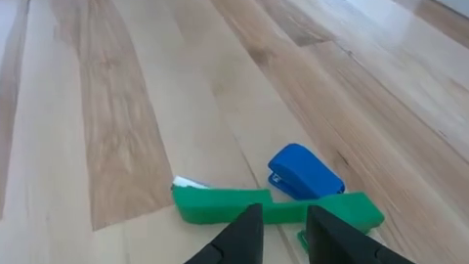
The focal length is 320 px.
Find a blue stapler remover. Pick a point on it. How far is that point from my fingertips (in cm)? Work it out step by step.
Where the fingertips would meet: at (287, 217), depth: about 10.9 cm
Blue stapler remover: at (301, 176), depth: about 15.9 cm
Forward = object depth - fingertip depth = 15.9 - 10.9 = 5.0 cm
Right of the fingertips: about 1.2 cm
Down from the fingertips: about -1.2 cm
Distance = sqrt(forward^2 + right^2 + down^2) = sqrt(5.0^2 + 1.2^2 + (-1.2)^2) = 5.3 cm
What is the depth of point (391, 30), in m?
0.289
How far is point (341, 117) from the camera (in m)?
0.215
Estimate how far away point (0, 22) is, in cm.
30.6
